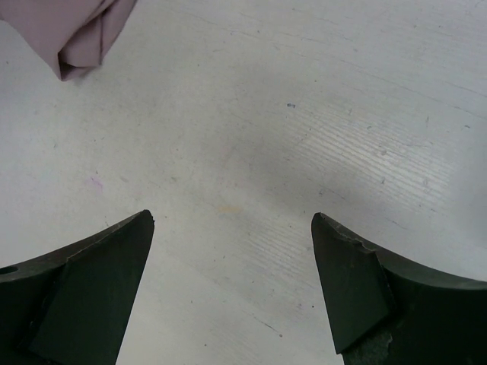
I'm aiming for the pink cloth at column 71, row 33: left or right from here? Left!
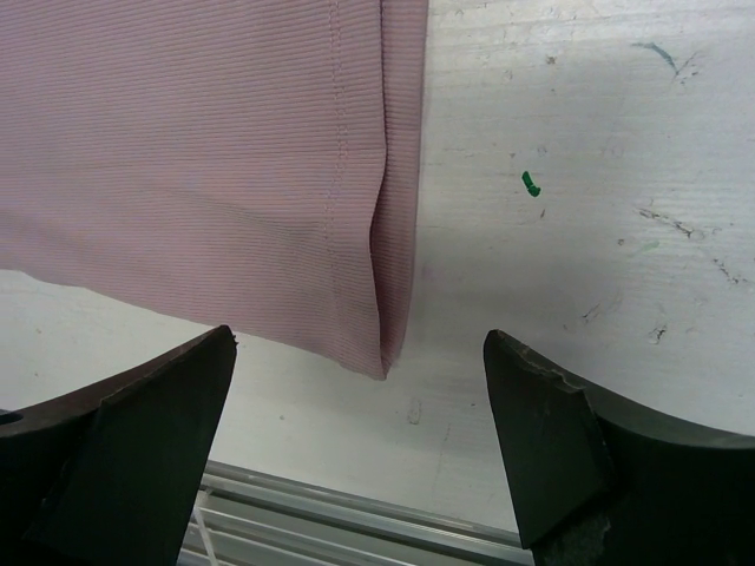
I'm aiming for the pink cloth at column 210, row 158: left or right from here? Left!
